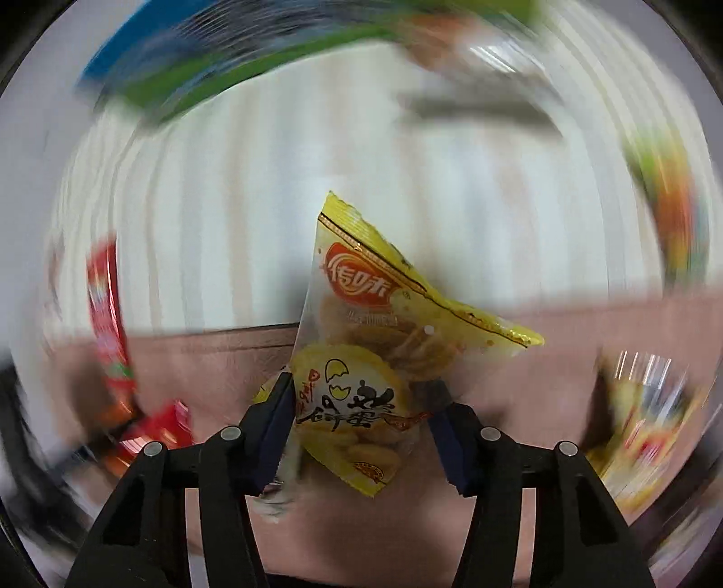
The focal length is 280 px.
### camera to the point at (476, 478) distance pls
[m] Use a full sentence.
The point at (476, 478) lies at roughly 0.062 m from the camera.

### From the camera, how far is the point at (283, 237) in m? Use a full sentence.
The distance from the camera to the point at (283, 237) is 0.127 m.

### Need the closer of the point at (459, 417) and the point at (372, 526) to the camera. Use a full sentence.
In the depth comparison of the point at (459, 417) and the point at (372, 526), the closer one is the point at (459, 417).

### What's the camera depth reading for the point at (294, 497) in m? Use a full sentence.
Measured from the camera, the point at (294, 497) is 0.130 m away.

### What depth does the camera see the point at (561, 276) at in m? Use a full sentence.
The point at (561, 276) lies at roughly 0.096 m from the camera.

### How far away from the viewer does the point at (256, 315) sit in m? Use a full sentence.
The picture puts the point at (256, 315) at a depth of 0.131 m.

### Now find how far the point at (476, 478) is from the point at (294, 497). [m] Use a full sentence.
The 3D distance between the point at (294, 497) and the point at (476, 478) comes to 0.115 m.

